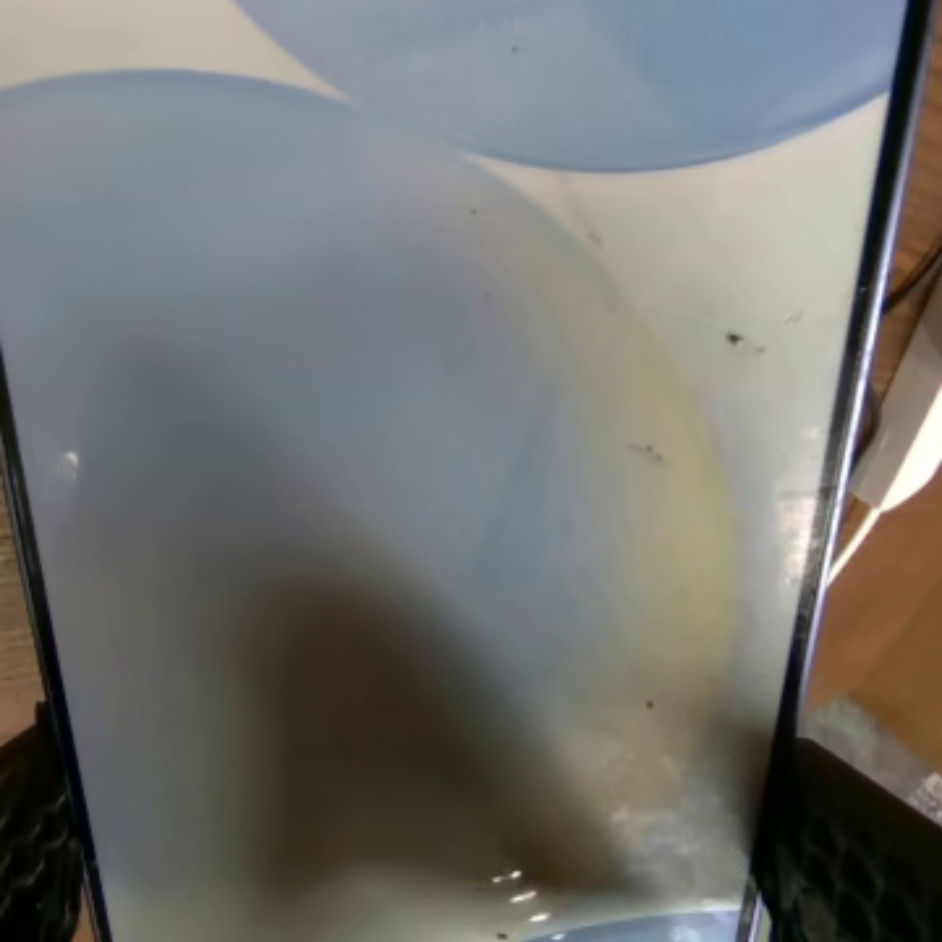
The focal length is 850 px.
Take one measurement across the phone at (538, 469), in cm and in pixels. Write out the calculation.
True span ~ 7.5 cm
Edge pixels: (3, 469), (846, 469)
Span in pixels = 846 - 3 = 843 px
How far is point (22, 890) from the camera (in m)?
0.079
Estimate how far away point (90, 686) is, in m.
0.082
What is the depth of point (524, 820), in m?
0.088
